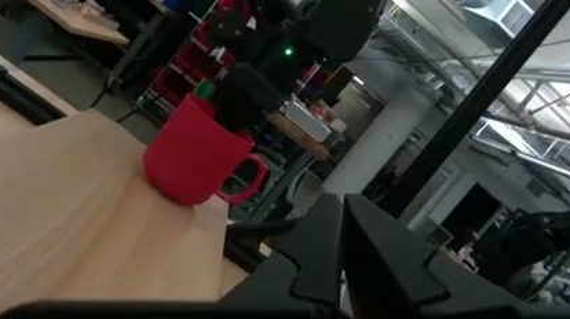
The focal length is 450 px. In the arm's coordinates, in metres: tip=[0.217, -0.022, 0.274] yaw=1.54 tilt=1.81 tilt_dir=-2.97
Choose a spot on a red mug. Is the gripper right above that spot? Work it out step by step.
Red mug: pixel (196, 153)
Going straight down, the gripper lands: below the image
Offset right in the image ≈ -0.085 m
Offset up in the image ≈ 0.317 m
Image right, in the arm's axes = (cos(yaw), sin(yaw)) = (cos(1.54), sin(1.54)) = (0.031, 1.000)
Image up, in the arm's axes = (-sin(yaw), cos(yaw)) = (-1.000, 0.031)
Move = offset right * image right + offset up * image up = -0.085 * (0.031, 1.000) + 0.317 * (-1.000, 0.031) = (-0.320, -0.075) m
New position = tip + move = (0.217, -0.022) + (-0.320, -0.075) = (-0.103, -0.097) m
Distance to move = sqrt((-0.320)^2 + (-0.075)^2) = 0.329 m
Lined up (within 0.02 m)? 0.329 >= 0.02, so no
